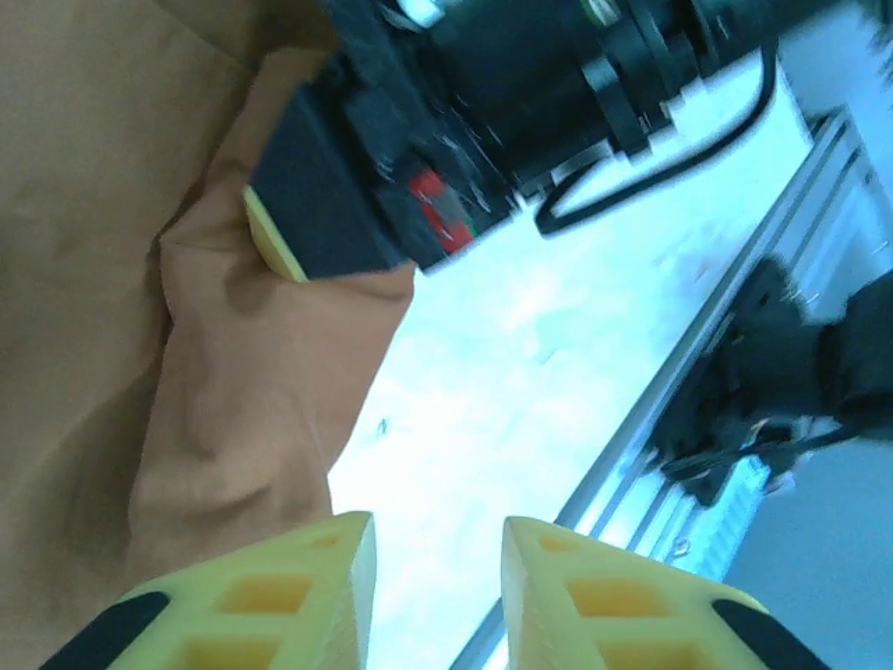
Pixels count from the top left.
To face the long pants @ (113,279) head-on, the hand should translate 11.7 centimetres left and 0.6 centimetres up.
